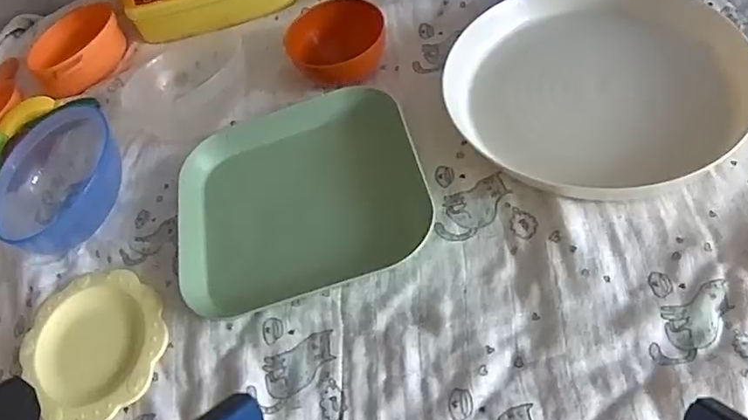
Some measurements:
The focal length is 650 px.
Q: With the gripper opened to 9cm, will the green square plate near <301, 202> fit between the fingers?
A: no
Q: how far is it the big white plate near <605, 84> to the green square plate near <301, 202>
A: 19.1cm
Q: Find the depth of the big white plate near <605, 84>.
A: 37.8cm
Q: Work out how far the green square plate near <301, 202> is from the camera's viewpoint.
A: 35.7cm
